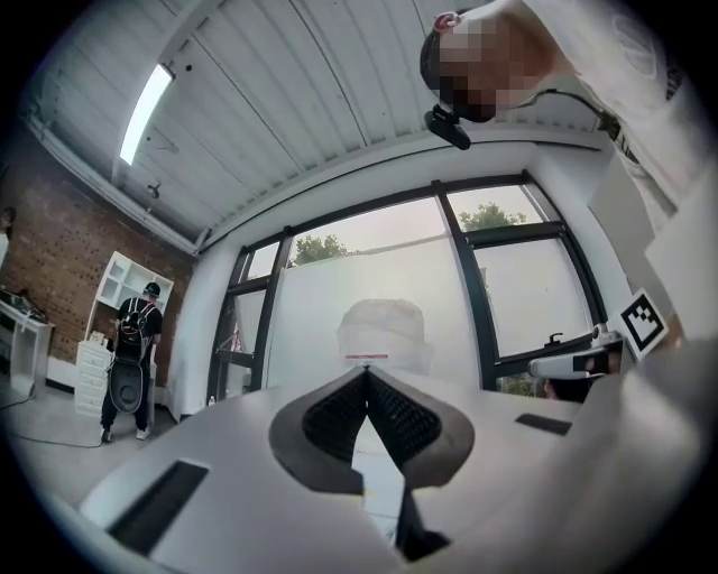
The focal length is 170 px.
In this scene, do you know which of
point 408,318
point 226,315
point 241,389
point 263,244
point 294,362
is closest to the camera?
point 408,318

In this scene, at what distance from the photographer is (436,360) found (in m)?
0.889

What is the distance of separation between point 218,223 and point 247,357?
82.16 inches

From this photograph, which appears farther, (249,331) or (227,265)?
(227,265)

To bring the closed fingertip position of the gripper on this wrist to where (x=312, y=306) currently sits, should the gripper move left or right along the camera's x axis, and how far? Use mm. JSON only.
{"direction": "left", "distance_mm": 420}

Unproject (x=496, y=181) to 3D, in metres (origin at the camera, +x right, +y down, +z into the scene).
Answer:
(1.241, -0.966, 1.163)

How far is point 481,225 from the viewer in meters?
1.113

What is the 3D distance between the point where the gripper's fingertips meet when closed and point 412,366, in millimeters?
363

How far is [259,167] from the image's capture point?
1395 mm

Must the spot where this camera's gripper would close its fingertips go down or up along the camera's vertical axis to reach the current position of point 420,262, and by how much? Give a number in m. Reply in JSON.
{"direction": "up", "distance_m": 0.216}

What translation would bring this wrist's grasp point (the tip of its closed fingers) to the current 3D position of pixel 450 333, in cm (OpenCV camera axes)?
(51.8, 23.2, 80.8)

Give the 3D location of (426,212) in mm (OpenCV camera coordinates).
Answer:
(555, -625, 1323)

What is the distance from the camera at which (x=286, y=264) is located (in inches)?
68.20

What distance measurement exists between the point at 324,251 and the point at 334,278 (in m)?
0.349

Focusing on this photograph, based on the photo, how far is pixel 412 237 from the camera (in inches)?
50.45

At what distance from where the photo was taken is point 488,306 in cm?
83.0

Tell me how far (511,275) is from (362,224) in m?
1.257

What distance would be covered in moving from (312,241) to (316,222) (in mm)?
233

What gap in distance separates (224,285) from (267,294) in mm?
930

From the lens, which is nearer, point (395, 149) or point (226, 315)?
point (395, 149)

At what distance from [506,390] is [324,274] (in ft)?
5.083

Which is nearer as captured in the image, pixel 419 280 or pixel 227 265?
pixel 419 280

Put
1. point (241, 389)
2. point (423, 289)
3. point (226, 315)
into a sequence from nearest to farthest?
point (423, 289) → point (241, 389) → point (226, 315)

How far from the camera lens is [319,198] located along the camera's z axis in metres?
1.551

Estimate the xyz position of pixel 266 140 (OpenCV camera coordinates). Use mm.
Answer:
(-880, -1345, 1153)

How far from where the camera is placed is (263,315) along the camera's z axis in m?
1.443

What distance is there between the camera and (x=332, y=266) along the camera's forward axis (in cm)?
146.6
